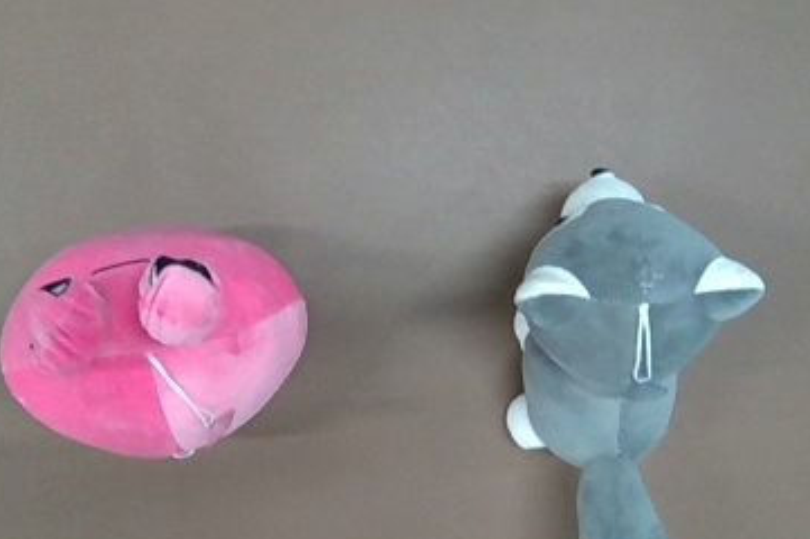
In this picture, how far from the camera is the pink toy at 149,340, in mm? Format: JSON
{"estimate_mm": 477}
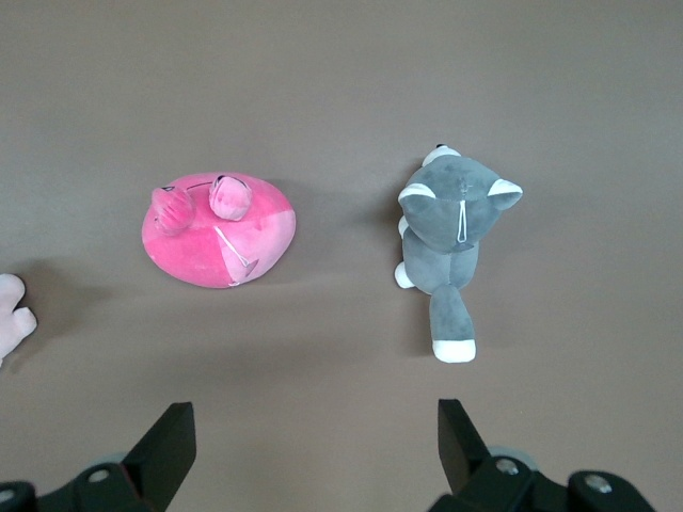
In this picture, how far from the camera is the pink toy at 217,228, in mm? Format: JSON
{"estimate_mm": 454}
